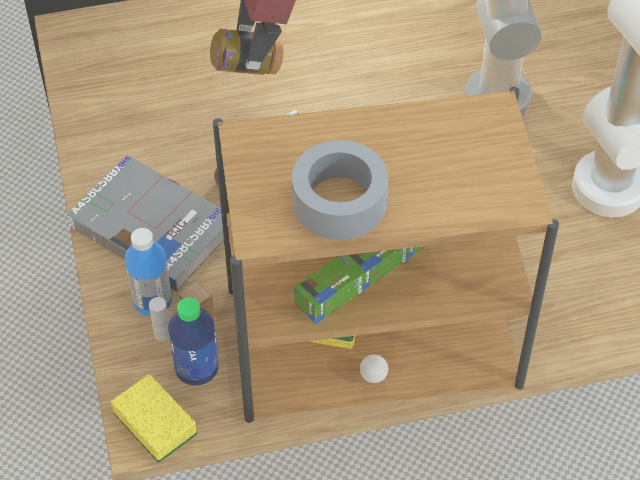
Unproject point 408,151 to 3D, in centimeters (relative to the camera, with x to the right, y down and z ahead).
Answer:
(11.1, -11.1, 181.2)

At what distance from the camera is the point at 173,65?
95.15 inches

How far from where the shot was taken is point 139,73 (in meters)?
2.41

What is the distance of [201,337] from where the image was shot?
1.97 m

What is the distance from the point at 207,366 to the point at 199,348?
0.05 metres

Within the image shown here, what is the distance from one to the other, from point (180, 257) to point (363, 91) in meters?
0.45

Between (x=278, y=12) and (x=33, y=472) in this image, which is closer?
(x=278, y=12)

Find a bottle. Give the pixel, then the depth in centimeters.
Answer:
(147, 271), 203.3 centimeters

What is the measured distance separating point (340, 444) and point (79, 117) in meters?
0.88

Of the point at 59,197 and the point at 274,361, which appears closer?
the point at 274,361

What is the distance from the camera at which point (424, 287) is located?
1911mm

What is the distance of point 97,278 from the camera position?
2.16 metres

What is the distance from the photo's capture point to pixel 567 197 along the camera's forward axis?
2.25 m

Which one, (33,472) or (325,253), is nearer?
(325,253)

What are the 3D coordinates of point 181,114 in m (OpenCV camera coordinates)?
(-0.224, -0.203, 2.353)

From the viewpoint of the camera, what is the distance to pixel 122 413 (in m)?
1.99

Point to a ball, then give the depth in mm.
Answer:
(374, 368), 2006 mm

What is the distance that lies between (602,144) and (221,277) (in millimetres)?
596

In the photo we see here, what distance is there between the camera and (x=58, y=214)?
3.16m
